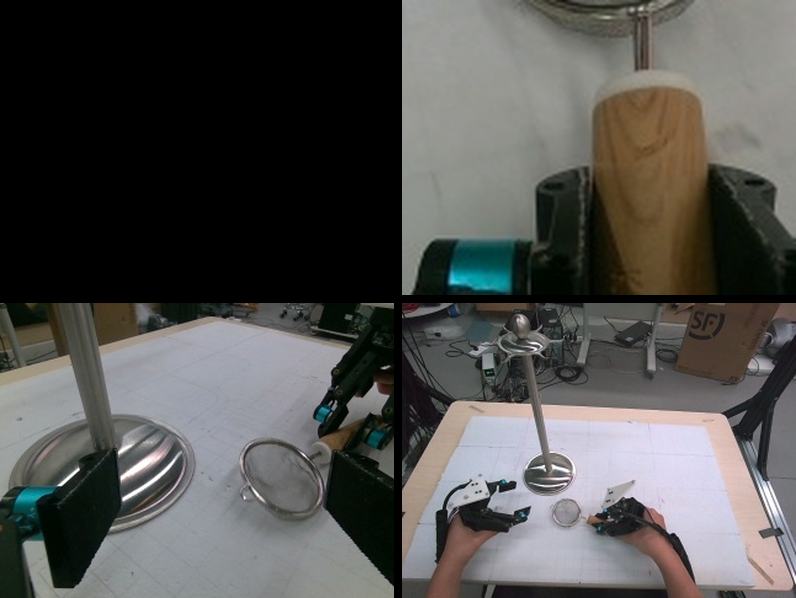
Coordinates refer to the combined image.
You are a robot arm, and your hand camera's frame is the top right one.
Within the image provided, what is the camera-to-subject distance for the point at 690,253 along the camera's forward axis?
0.09 meters

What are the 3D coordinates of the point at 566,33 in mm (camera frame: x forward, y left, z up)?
(137, 7, 26)

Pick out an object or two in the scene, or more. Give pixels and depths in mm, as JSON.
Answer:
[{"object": "wooden handle", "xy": [647, 224], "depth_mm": 86}]

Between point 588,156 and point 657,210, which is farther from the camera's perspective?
point 588,156

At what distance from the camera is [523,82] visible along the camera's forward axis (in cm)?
13.4

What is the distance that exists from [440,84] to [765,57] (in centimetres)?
7.4

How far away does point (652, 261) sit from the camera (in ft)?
0.28

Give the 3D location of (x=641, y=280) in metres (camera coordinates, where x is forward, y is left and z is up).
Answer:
(0.083, -0.006, -0.019)

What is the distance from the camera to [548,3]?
0.430 feet

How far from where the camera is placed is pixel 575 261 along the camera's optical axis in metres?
0.07

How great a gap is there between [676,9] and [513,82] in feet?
0.13

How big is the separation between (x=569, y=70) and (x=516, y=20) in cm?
2.0

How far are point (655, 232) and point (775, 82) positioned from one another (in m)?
0.06

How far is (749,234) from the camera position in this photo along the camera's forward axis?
76 millimetres

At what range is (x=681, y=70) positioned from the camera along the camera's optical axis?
13.3cm

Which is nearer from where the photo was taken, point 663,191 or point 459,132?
point 663,191

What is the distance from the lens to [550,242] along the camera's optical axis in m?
0.07
